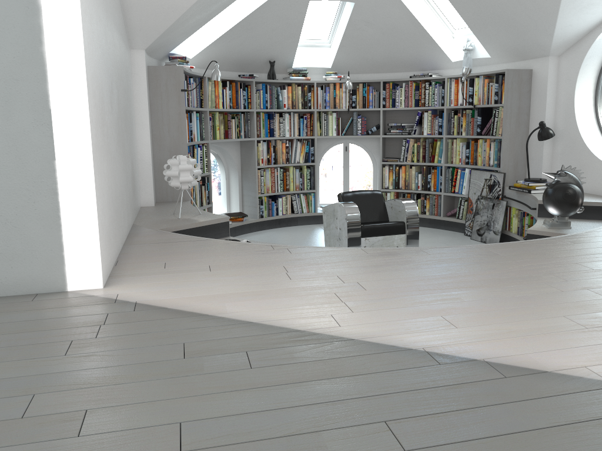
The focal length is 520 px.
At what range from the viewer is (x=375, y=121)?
7.69 metres

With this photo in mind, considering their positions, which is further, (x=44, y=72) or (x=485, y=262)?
(x=485, y=262)

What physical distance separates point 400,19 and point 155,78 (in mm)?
3194

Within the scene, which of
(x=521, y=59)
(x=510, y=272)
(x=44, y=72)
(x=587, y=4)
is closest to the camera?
(x=44, y=72)

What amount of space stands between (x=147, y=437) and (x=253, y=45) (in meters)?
5.98

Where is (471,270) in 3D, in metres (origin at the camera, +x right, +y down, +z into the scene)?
(0.90, 0.32, 2.77)

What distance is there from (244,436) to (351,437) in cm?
27

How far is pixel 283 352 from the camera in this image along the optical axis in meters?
1.82

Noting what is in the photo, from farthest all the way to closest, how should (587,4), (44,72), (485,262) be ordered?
(587,4) → (485,262) → (44,72)

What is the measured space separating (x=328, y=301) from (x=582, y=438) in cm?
118

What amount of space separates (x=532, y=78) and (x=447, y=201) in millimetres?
1908

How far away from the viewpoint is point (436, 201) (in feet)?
23.6

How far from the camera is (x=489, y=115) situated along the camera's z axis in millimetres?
6584

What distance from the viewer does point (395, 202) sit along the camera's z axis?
18.4 feet

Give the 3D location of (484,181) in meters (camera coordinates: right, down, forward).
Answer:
(2.26, -0.35, 6.44)

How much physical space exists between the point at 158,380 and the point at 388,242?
3995 mm

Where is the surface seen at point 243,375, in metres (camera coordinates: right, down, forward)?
(-0.18, 0.53, 1.65)

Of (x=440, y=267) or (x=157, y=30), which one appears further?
(x=157, y=30)

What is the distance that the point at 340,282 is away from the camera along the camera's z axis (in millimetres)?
2599

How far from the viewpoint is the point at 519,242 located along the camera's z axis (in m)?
3.37

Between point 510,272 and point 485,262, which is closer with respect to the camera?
point 510,272

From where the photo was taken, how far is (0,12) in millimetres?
2271

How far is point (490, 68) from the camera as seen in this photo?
6687mm
